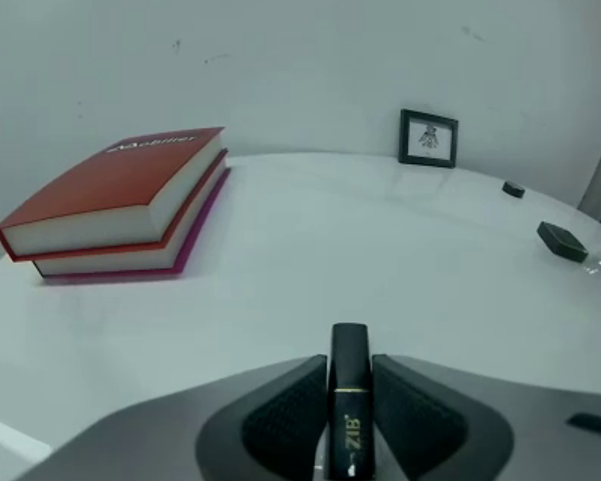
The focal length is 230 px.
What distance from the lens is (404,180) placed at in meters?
0.365

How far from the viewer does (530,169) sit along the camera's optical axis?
1.635 feet

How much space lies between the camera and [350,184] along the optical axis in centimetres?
33.2

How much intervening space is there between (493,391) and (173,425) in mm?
107

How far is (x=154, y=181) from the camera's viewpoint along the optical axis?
0.540 ft

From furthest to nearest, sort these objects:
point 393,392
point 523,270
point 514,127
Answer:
point 514,127 → point 523,270 → point 393,392

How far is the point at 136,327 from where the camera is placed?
0.140m

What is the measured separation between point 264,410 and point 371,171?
0.398 m

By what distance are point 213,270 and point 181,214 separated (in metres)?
0.054

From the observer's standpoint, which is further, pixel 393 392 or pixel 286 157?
pixel 286 157

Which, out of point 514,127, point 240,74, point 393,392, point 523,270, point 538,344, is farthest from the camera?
point 514,127

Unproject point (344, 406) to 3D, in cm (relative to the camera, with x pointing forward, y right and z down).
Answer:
(9.5, 1.9, 8.2)

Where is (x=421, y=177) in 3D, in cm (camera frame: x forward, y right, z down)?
(38.4, 22.4, -12.3)

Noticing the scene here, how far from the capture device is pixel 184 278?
0.587 feet

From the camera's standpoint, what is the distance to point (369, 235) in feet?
0.743

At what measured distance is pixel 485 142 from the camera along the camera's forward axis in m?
0.456

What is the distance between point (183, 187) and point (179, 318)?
11.3 centimetres

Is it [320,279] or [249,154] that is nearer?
[320,279]

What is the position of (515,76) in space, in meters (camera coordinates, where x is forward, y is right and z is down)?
(0.346, 0.522, -0.433)

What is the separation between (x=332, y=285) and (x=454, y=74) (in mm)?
542

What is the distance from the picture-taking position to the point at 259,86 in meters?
0.388

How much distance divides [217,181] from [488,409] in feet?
1.164

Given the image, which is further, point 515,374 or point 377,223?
point 377,223
